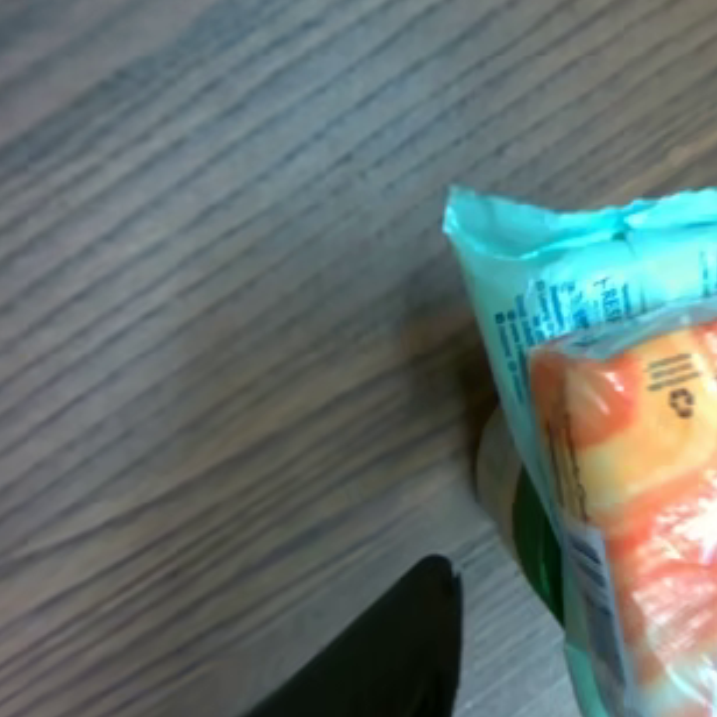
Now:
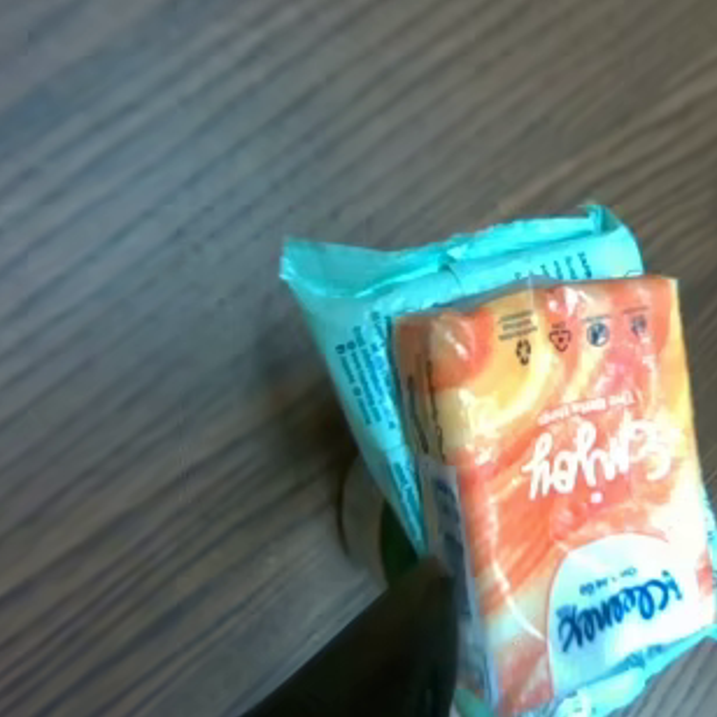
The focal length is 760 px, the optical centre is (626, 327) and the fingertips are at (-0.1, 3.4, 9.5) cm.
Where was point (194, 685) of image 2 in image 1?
[326, 603]
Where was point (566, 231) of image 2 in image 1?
out of view
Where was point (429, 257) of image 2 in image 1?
[603, 222]
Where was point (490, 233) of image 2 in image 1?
[674, 202]
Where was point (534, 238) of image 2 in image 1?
out of view
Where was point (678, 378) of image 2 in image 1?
out of view
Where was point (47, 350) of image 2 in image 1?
[220, 262]
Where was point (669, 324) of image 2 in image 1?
out of view
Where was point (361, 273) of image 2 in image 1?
[529, 234]
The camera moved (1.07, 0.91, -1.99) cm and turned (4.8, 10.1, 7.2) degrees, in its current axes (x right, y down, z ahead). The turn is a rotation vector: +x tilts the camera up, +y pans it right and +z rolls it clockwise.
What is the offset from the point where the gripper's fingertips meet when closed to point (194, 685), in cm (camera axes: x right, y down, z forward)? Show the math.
Same point in image 1: (326, 603)
Lens distortion: small
With the camera's turn undone = (326, 603) rotated by (-4.8, -10.1, -7.2) degrees = (190, 756)
Disparity in y = 756 - 685 = 71 px
Pixels from centre = 756 - 327 = 429 px
Depth = (focal length * move down - pixels from centre * move ahead) / disparity = (760 * 0.91 - 429 * (-1.99)) / 71 = (691.6 - (-853.71)) / 71 = 1545.31 / 71 = 21.8 cm
Right of the camera ~ -12.6 cm
Down from the camera ~ 10.4 cm
From the fingertips = (right, down, depth) - fingertips = (-12.6, 10.4, 21.8) - (-0.1, 3.4, 9.5) = (-12.5, 7.0, 12.3) cm
Between the fingers? no
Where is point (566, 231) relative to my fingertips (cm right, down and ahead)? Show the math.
Same point in image 1: out of view, so can't triangulate
Estimated depth ~ 17.1 cm
Right of the camera = (x - centre x) * depth / focal length = (566 - 626) * 17.1 / 760 = -1.4 cm
Down from the camera = (y - centre y) * depth / focal length = (231 - 327) * 17.1 / 760 = -2.2 cm
From the fingertips = (right, down, depth) - fingertips = (-1.4, -2.2, 17.1) - (-0.1, 3.4, 9.5) = (-1.3, -5.6, 7.6) cm
Between the fingers? no
